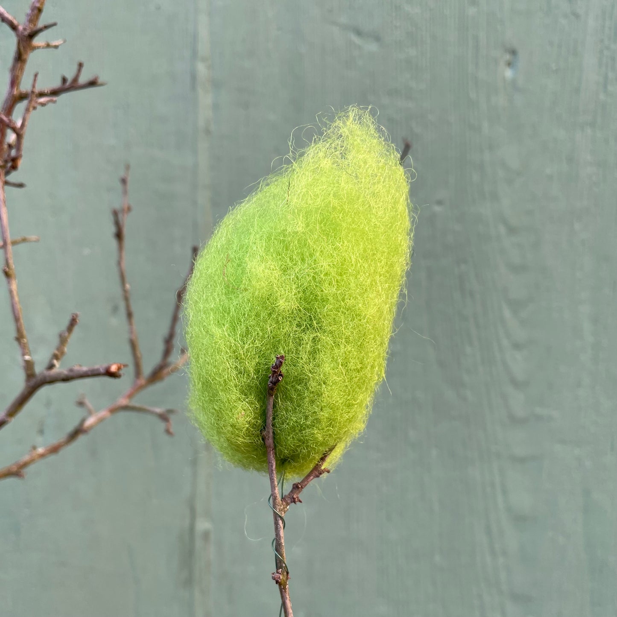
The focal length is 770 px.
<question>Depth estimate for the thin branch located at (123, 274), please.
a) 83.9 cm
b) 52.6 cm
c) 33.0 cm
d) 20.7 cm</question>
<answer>d)</answer>
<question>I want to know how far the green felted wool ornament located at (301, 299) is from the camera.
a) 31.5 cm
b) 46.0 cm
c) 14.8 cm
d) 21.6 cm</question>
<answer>c)</answer>
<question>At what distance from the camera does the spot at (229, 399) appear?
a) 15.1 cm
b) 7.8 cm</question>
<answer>a)</answer>
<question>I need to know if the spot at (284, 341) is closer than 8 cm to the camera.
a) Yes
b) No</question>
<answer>b)</answer>
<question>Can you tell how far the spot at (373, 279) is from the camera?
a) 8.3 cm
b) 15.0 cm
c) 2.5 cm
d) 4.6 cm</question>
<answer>b)</answer>
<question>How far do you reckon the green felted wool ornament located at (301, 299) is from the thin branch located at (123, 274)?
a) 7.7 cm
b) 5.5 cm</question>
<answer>a)</answer>
